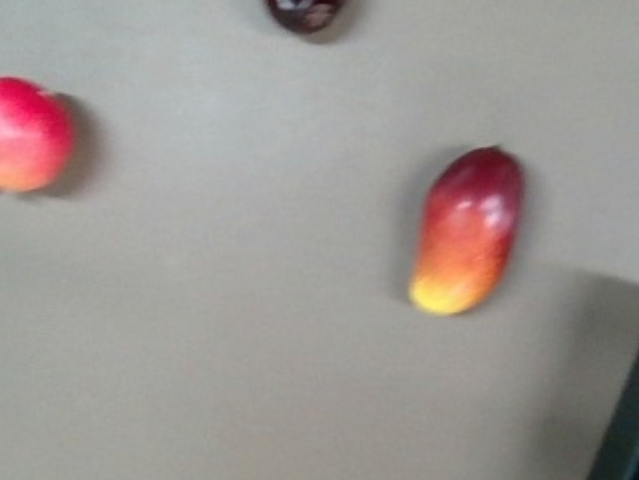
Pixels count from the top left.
Prompt: Depth estimate for pixel [221, 259], please. Give it in m. Roughly is fine.
Response: 0.60

Prompt: Say the depth of pixel [486, 435]. Give it in m. Roughly is fine.
Response: 0.57

Prompt: how far away is pixel [10, 126] from the camera in this shot
Give it in m. Roughly is fine.
Response: 0.55

Prompt: In this image, is pixel [108, 377] over 0.27 metres away from the camera? Yes or no?
Response: Yes.

Prompt: Give the depth of pixel [401, 30] relative to the camera. Give it in m. Roughly is fine.
Response: 0.57

Prompt: I'd like the distance from the camera to pixel [148, 453]. Give it in m. Roughly is fine.
Response: 0.62

